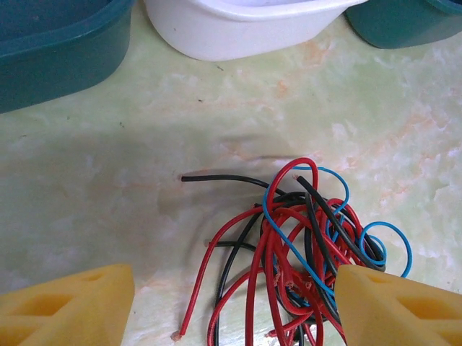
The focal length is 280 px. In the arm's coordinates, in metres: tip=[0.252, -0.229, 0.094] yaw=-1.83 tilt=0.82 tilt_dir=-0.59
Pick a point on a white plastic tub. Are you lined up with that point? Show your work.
White plastic tub: at (212, 30)
Where the gripper would land if lowered vertically: (190, 254)
Offset right in the image ~ -0.003 m
Offset up in the image ~ 0.116 m
Image right, in the arm's axes = (cos(yaw), sin(yaw)) = (cos(-1.83), sin(-1.83)) = (-0.256, -0.967)
Image up, in the arm's axes = (-sin(yaw), cos(yaw)) = (0.967, -0.256)
Move = offset right * image right + offset up * image up = -0.003 * (-0.256, -0.967) + 0.116 * (0.967, -0.256) = (0.113, -0.027) m
New position = tip + move = (0.252, -0.229) + (0.113, -0.027) = (0.365, -0.256) m
Distance to move = sqrt(0.113**2 + (-0.027)**2) = 0.116 m
Lined up (within 0.02 m)? 0.116 >= 0.02, so no
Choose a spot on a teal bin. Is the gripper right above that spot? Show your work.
Teal bin: at (388, 24)
Where the gripper would land if lowered vertically: (190, 254)
Offset right in the image ~ 0.141 m
Offset up in the image ~ 0.175 m
Image right, in the arm's axes = (cos(yaw), sin(yaw)) = (cos(-1.83), sin(-1.83)) = (-0.256, -0.967)
Image up, in the arm's axes = (-sin(yaw), cos(yaw)) = (0.967, -0.256)
Move = offset right * image right + offset up * image up = 0.141 * (-0.256, -0.967) + 0.175 * (0.967, -0.256) = (0.133, -0.181) m
New position = tip + move = (0.252, -0.229) + (0.133, -0.181) = (0.385, -0.410) m
Distance to move = sqrt(0.133**2 + (-0.181)**2) = 0.225 m
Lined up (within 0.02 m)? 0.225 >= 0.02, so no
